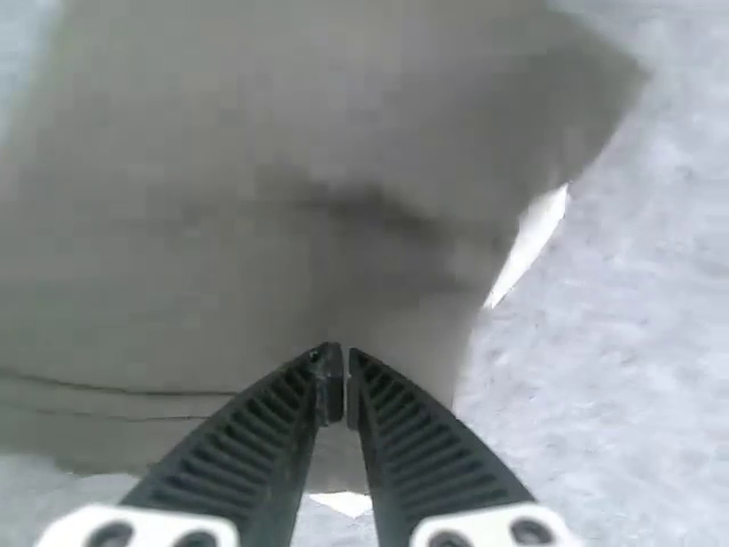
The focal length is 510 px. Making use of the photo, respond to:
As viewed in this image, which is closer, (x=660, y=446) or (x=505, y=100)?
(x=505, y=100)

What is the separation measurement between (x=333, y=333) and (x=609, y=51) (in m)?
0.15

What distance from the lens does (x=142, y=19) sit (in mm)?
160

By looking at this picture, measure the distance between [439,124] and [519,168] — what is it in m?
0.04

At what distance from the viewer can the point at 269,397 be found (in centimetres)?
11.0

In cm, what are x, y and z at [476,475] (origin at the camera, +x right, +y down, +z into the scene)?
(1.7, 3.4, 8.8)

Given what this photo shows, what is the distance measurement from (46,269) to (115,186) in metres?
0.04

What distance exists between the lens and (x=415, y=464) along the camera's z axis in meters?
0.09

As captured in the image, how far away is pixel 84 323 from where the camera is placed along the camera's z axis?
17.8 cm

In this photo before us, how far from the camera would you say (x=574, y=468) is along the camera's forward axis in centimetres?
24.1

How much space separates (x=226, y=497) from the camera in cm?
8.2

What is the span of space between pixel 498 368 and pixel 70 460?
168 mm

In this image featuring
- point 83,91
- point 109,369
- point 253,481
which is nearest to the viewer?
point 253,481

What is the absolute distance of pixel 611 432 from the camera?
0.24 meters

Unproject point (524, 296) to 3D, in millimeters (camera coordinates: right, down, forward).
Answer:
(61, 9, 211)

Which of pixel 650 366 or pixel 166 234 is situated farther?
pixel 650 366

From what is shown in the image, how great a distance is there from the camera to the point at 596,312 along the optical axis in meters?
0.22

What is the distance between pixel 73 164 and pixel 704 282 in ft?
0.84

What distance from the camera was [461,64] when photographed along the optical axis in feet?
0.60

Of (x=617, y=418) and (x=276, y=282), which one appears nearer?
(x=276, y=282)

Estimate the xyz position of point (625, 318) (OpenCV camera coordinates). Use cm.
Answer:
(11.0, 1.9, 22.6)

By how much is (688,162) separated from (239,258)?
0.607ft

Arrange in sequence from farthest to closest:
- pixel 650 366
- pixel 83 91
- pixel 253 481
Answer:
1. pixel 650 366
2. pixel 83 91
3. pixel 253 481
